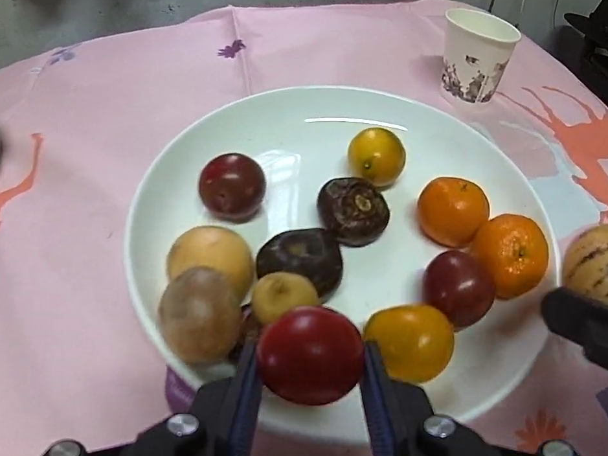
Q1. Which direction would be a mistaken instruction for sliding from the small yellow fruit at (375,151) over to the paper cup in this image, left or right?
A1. left

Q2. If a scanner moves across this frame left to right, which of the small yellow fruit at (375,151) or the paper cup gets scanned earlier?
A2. the small yellow fruit

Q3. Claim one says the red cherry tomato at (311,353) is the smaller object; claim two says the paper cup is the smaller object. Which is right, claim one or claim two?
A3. claim one

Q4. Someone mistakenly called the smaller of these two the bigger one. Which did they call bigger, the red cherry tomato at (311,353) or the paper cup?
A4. the red cherry tomato

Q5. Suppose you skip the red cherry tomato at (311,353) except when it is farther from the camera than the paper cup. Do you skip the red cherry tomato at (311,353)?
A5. yes

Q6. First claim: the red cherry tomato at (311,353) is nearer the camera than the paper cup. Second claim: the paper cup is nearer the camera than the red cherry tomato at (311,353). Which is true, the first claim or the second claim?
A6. the first claim

